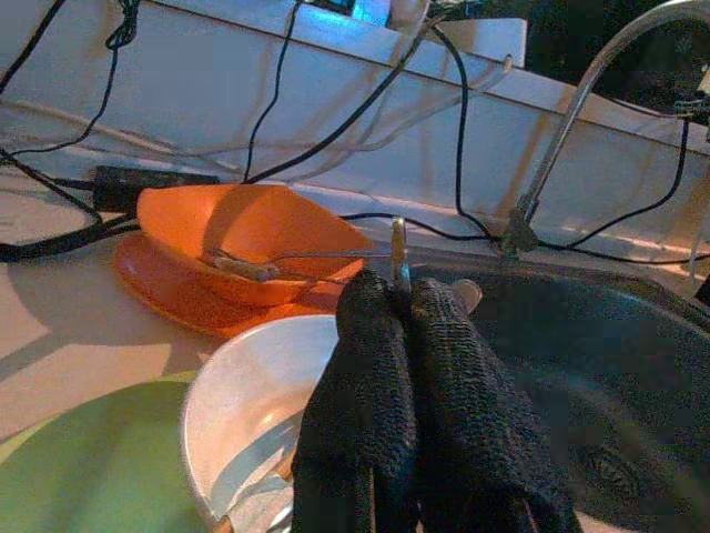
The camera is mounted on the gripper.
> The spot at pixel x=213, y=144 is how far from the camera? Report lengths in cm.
48.5 cm.
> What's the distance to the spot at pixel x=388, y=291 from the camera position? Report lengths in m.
0.088 m.
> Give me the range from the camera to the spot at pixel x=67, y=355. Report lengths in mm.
278 mm.
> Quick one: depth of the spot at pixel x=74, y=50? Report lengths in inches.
16.2 in.
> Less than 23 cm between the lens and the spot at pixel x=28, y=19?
No.
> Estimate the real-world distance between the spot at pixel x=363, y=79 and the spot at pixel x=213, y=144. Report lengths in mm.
178 mm.
